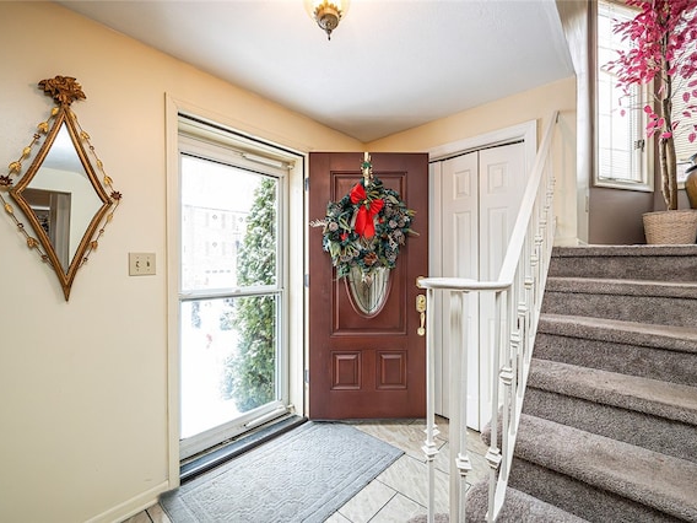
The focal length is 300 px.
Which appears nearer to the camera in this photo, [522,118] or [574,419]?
[574,419]

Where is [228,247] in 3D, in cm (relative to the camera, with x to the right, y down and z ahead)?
(-89, -11, 230)

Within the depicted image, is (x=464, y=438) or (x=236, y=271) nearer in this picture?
(x=464, y=438)

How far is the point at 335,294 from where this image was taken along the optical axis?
7.87ft

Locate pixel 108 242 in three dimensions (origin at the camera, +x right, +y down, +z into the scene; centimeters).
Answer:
(-116, -9, 153)

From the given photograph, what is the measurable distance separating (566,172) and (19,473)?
10.4 ft

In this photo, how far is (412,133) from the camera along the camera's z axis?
259cm

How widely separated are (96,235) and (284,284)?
4.34 feet

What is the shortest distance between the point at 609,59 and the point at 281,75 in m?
2.54

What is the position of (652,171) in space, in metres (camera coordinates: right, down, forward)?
(2.68, -0.80, 2.57)

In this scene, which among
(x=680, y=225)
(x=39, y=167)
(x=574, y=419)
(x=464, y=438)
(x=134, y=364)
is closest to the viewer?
(x=464, y=438)

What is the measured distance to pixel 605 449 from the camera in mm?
964

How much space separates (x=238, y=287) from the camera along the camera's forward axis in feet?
7.67

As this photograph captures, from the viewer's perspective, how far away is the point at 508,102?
208 cm

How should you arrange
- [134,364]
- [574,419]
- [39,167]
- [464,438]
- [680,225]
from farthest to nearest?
1. [680,225]
2. [134,364]
3. [39,167]
4. [574,419]
5. [464,438]

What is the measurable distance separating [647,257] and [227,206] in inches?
104

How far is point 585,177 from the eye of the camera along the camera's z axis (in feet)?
6.65

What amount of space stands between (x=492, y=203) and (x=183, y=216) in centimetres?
215

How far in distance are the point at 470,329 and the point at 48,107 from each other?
8.83ft

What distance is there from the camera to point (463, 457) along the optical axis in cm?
86

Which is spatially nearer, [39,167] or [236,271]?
[39,167]

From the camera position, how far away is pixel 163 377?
172 cm

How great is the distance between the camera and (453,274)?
238 centimetres
